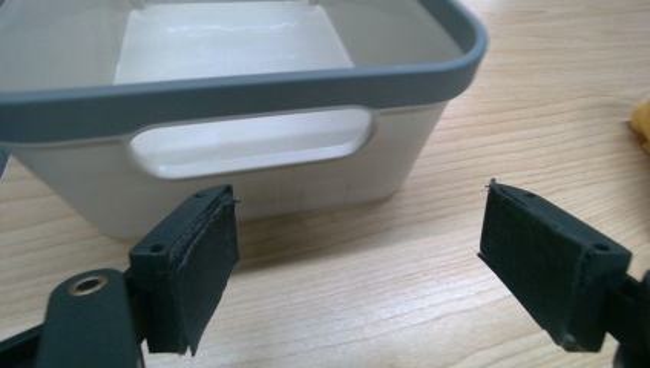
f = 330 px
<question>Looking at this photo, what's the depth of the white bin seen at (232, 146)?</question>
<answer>Depth: 20.6 cm.</answer>
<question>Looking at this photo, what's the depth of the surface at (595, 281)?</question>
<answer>Depth: 6.3 cm.</answer>
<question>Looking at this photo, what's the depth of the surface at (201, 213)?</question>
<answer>Depth: 7.8 cm.</answer>
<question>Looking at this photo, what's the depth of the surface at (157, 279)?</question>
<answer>Depth: 6.3 cm.</answer>
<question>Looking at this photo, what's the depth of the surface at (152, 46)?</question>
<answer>Depth: 26.5 cm.</answer>
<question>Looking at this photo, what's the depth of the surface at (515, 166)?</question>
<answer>Depth: 21.6 cm.</answer>
